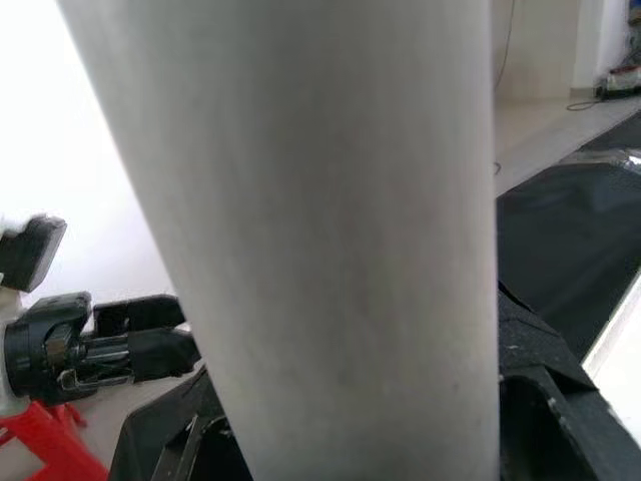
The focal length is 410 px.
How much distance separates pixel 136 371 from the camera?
9.50 inches

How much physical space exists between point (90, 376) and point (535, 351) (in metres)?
0.25

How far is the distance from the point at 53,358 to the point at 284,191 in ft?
0.82

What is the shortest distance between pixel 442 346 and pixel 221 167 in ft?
0.12

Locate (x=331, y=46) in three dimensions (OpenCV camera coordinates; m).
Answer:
(0.001, -0.019, 0.041)

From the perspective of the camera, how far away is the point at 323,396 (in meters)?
0.06

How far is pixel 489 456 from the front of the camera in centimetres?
6.1

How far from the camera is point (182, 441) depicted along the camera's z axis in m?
0.07

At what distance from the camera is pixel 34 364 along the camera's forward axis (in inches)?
9.03

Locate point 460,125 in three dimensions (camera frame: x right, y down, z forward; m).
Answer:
(0.018, -0.014, 0.051)

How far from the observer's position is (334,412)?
56 millimetres

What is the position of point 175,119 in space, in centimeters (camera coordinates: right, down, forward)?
(-1.6, -1.3, 4.5)

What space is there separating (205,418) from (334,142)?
0.05 m

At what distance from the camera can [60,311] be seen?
9.57 inches

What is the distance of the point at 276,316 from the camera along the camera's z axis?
0.05 m

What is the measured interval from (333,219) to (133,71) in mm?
28

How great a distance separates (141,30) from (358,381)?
49 mm

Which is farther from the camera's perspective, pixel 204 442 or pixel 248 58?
pixel 204 442

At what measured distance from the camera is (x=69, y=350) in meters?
0.23
